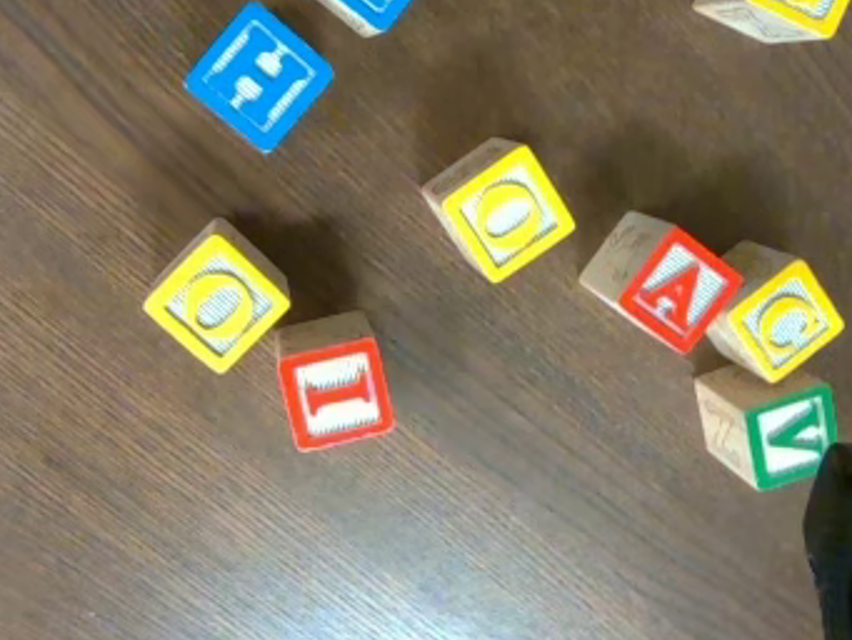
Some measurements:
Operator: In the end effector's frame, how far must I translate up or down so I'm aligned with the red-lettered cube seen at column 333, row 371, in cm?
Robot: The gripper should go 7.0 cm down.
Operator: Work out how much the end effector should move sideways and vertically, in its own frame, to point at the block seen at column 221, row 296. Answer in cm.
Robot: Go 3.8 cm to the left and 4.7 cm down.
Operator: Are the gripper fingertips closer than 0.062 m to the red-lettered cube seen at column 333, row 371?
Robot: no
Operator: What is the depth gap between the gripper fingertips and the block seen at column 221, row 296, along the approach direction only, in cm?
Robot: About 12.6 cm along the axis.
